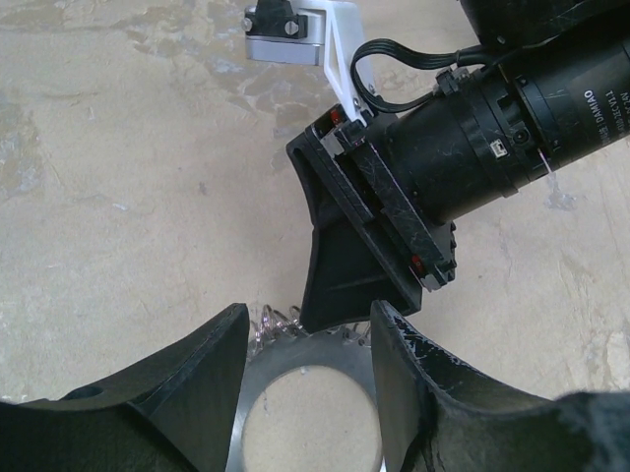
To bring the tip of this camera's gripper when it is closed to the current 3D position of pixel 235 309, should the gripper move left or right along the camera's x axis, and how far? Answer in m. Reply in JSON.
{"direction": "left", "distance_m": 0.023}

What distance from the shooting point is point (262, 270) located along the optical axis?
281 mm

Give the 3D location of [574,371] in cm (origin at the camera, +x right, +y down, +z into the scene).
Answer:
(19.5, 10.2, 30.7)

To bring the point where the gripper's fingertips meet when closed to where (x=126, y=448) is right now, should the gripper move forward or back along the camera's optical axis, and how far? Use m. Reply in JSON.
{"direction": "back", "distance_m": 0.090}

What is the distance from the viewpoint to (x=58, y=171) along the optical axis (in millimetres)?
275

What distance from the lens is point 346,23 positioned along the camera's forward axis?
18.7 cm

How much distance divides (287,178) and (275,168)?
0.039ft

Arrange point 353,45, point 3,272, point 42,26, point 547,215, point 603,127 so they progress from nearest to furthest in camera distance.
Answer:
point 603,127 → point 353,45 → point 3,272 → point 42,26 → point 547,215

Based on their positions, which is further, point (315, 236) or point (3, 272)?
point (3, 272)

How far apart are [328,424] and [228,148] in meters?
0.198

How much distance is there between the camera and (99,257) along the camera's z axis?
261mm

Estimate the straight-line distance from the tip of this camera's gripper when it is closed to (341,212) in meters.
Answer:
0.062

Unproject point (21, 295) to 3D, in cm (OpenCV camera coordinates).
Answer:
(-16.7, 3.4, 24.5)

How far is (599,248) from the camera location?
1.165ft

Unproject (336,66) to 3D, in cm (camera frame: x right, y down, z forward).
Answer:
(0.9, -7.2, 18.0)

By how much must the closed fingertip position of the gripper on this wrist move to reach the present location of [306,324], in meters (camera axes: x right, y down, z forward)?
(-0.003, 0.024, 0.096)

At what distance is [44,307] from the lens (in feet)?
0.804

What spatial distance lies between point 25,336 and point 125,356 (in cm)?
5.4

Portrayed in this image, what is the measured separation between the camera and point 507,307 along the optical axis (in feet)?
1.028

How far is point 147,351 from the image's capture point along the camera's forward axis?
0.248 meters

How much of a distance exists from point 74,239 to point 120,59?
142 millimetres

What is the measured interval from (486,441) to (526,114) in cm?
14.7

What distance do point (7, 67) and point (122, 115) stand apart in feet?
0.263

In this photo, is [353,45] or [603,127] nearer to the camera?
[603,127]

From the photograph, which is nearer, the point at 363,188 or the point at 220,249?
the point at 363,188

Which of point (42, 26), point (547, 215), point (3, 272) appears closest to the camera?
point (3, 272)

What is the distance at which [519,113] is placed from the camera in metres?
0.160
